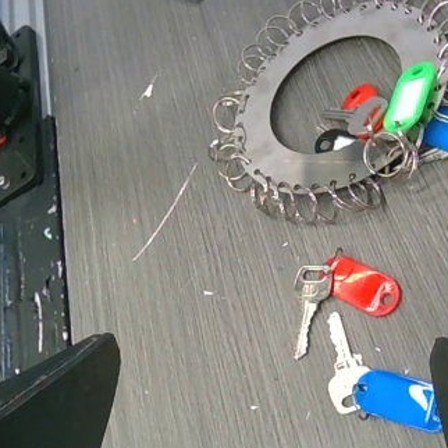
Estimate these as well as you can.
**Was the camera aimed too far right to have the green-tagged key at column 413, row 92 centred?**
No.

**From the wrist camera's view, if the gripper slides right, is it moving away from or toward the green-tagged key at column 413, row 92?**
Toward.

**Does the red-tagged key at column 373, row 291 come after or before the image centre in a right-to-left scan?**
Before.

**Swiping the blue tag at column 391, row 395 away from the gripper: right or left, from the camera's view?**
Right.

